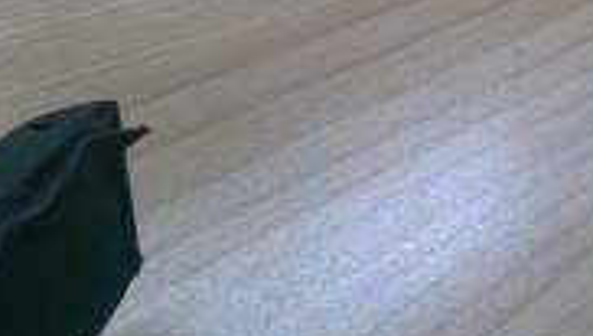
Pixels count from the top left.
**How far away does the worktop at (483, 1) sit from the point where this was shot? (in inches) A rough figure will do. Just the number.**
7

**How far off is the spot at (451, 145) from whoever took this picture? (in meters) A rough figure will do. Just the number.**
0.15

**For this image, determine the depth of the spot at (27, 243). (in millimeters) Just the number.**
76

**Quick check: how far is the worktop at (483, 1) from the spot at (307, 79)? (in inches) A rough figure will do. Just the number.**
2

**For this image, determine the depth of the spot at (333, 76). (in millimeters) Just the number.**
158

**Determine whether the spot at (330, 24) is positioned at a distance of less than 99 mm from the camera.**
No

